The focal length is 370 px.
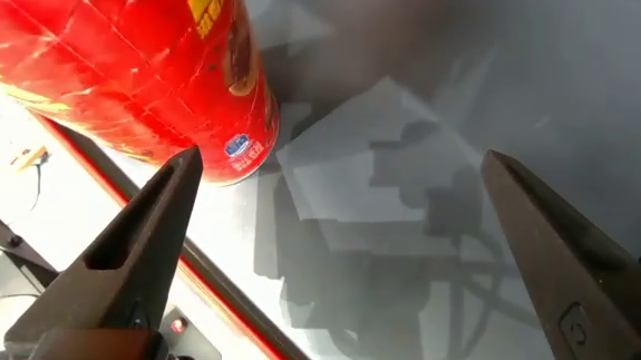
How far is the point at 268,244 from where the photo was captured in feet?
0.669

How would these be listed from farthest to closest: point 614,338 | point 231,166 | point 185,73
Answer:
point 231,166 → point 185,73 → point 614,338

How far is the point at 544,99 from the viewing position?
0.209 metres

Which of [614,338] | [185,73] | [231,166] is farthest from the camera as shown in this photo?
[231,166]

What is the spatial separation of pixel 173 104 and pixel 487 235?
0.179 metres

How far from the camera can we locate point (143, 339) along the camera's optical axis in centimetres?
6.1

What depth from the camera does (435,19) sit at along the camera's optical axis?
0.216m

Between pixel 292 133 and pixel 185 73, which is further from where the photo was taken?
pixel 292 133

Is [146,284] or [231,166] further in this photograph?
[231,166]

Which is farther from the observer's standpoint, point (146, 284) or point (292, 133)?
point (292, 133)

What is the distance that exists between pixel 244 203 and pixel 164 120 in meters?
0.107

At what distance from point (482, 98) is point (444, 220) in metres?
0.076

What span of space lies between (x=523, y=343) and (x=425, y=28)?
18.6 cm

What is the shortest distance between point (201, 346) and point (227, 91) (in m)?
0.143

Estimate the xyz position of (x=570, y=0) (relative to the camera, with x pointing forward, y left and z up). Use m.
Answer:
(0.212, -0.148, 0.107)

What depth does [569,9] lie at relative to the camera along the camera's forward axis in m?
0.211

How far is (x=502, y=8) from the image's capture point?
0.213m

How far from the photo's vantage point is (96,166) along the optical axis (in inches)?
7.64

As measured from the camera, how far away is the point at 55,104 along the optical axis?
8.2cm

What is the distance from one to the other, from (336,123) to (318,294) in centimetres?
9.7

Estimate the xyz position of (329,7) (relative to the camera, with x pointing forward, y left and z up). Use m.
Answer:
(0.217, -0.005, 0.105)

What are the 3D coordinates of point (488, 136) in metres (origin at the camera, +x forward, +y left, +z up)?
(0.212, -0.099, 0.026)

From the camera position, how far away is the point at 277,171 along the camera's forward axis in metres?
0.208
